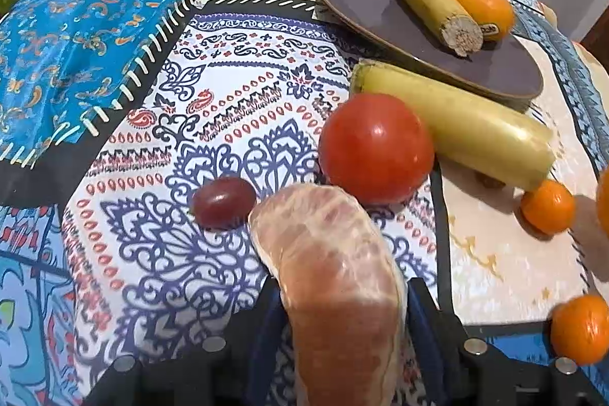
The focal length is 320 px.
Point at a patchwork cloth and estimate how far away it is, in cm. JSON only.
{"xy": [89, 80], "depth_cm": 13.2}
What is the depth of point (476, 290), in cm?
13.2
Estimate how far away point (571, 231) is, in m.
0.166
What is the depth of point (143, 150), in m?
0.124
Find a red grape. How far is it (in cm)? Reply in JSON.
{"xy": [223, 200], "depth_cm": 11.9}
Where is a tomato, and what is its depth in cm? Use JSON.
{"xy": [377, 147], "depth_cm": 11.5}
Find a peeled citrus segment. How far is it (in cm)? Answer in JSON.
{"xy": [335, 285], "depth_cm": 9.8}
